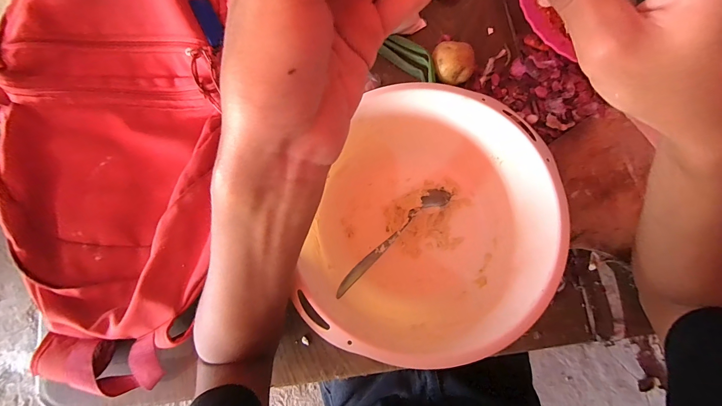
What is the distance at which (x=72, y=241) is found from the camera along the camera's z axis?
35.6cm

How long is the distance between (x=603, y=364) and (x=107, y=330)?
4.232 ft

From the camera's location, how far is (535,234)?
301mm

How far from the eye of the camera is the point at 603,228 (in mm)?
355

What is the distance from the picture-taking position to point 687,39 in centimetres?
12.5

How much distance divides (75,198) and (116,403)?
0.233 metres

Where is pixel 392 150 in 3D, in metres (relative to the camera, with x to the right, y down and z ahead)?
(0.037, -0.062, 0.381)

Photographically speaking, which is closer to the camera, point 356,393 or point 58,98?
point 58,98

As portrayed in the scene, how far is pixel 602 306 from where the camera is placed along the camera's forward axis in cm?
35.9

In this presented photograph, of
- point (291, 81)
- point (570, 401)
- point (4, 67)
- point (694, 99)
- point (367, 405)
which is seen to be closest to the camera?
point (291, 81)

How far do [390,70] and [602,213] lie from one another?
299 millimetres

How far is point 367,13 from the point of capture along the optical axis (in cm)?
14.9

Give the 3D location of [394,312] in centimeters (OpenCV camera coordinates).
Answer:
(3.4, 11.2, 33.4)

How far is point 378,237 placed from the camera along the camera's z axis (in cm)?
38.4

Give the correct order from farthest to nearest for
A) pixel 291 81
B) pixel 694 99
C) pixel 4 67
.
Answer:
pixel 4 67 → pixel 694 99 → pixel 291 81

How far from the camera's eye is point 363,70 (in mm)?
160

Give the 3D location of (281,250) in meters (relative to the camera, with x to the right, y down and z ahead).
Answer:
(-0.046, 0.028, 0.188)

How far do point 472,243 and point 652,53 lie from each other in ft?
0.861

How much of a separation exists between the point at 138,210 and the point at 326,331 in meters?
0.270

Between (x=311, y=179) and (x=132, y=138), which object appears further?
(x=132, y=138)

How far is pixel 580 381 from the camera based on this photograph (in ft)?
3.351

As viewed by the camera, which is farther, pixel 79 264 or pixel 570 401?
pixel 570 401

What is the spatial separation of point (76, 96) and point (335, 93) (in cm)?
39.7
